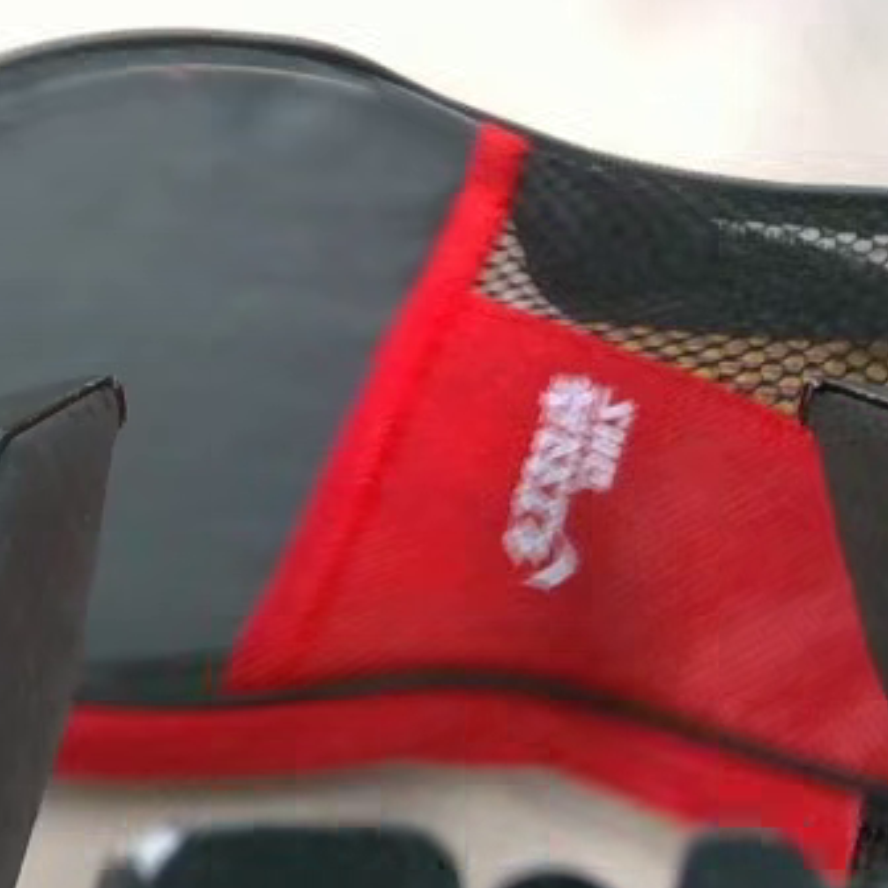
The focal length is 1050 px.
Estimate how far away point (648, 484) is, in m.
0.164
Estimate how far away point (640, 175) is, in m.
0.216
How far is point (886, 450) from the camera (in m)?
0.090
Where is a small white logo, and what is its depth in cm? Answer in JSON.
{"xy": [558, 469], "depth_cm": 16.9}
